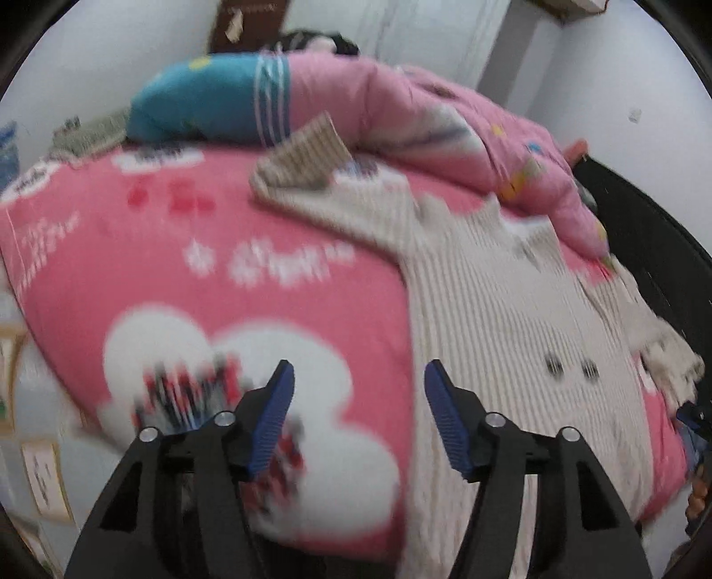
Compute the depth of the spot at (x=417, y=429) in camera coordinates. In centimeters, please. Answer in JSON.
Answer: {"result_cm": 17.4}
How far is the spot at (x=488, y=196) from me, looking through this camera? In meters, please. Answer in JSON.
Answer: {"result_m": 0.674}
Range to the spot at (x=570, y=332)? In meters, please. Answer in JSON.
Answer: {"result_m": 0.291}
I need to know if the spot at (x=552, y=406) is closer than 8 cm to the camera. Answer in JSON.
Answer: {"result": false}
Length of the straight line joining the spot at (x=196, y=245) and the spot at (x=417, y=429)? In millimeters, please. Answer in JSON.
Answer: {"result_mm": 265}
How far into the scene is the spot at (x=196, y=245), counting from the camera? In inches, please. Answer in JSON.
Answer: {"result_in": 9.7}
